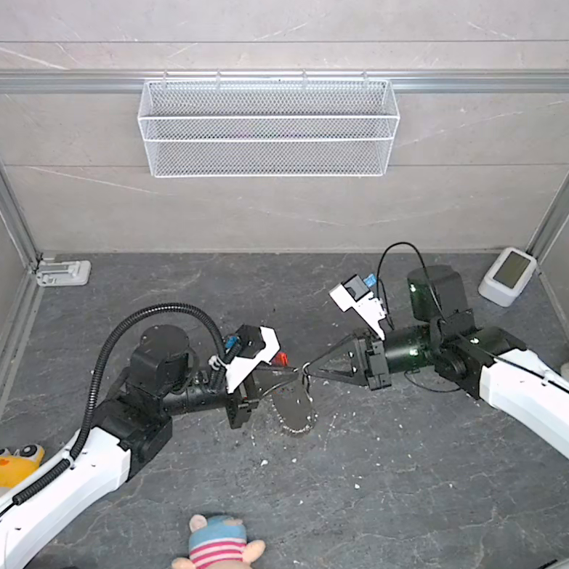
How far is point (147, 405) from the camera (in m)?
0.62
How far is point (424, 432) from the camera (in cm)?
95.6
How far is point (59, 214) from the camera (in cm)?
118.6
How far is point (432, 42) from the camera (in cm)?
90.1
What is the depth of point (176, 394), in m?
0.64
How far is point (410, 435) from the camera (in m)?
0.95
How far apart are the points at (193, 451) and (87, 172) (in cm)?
60.8
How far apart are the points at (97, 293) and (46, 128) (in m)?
0.35
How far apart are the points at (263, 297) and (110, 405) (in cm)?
58.2
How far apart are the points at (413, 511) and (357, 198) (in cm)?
64.0
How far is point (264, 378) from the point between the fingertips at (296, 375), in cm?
6.4
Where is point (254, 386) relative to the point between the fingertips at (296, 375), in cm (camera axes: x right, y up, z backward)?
-5.7, -0.6, 5.7
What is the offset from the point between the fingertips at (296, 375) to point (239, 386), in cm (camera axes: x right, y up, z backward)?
-7.6, -0.4, 7.0
